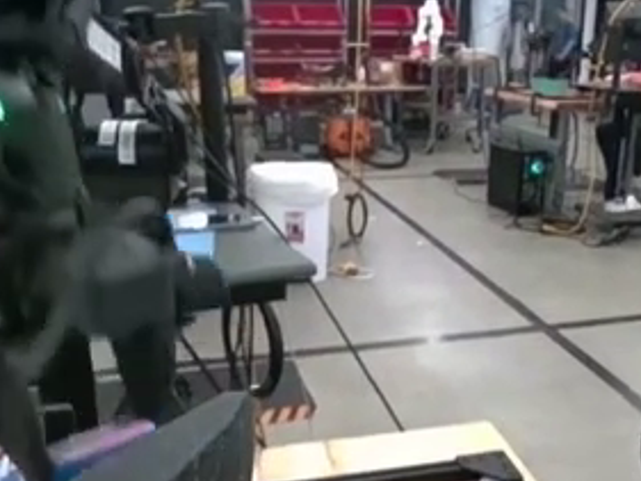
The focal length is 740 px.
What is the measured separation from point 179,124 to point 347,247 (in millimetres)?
3956

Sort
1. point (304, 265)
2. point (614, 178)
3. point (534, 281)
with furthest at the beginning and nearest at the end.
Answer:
point (614, 178), point (534, 281), point (304, 265)

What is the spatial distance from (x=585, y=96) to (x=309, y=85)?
2082 mm

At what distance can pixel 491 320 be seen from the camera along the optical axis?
11.159ft

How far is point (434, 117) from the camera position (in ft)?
19.592

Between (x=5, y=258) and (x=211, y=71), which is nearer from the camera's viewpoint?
(x=5, y=258)

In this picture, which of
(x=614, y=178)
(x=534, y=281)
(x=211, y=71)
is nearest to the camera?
(x=211, y=71)

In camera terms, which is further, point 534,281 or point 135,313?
point 534,281

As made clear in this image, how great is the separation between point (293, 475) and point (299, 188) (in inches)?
114.45

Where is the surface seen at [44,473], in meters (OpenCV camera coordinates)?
(-0.142, 0.120, 0.383)

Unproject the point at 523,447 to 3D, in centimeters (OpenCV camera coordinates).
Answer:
(68.0, 69.3, 236.6)

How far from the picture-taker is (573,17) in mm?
5756

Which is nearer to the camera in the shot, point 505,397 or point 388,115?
point 505,397

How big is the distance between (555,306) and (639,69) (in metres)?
2.081

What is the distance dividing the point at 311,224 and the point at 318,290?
0.362 m

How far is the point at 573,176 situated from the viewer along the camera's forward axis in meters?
5.171

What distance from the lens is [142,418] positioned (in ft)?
1.449

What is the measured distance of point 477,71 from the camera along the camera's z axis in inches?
236.53

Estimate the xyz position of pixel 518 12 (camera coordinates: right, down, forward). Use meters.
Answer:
(1.570, -1.786, 5.811)

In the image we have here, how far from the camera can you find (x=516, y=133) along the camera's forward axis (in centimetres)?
514.3

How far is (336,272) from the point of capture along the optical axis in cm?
414.6

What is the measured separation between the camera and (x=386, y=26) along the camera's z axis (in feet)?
19.034

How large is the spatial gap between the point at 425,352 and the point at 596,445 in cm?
90.8
